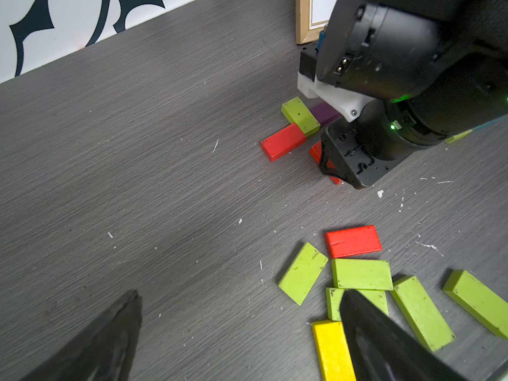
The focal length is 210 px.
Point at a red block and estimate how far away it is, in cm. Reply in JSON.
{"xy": [355, 241], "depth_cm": 25.2}
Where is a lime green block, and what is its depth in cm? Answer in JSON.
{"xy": [431, 330], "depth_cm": 21.8}
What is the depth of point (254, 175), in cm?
30.6
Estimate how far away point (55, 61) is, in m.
0.436
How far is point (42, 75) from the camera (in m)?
0.421
